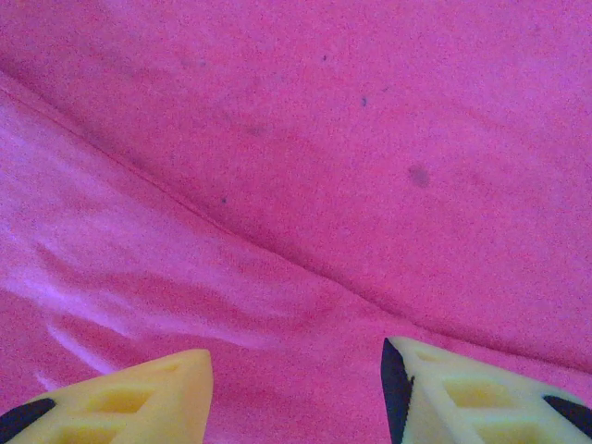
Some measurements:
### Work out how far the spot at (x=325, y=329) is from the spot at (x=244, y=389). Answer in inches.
1.8 in

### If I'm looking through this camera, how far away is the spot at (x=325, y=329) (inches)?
6.7 in

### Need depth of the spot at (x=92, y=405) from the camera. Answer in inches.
2.6 in

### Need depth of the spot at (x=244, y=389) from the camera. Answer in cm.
16.7 cm

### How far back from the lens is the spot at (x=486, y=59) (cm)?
17.0 cm

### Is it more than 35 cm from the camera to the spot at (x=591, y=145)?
no

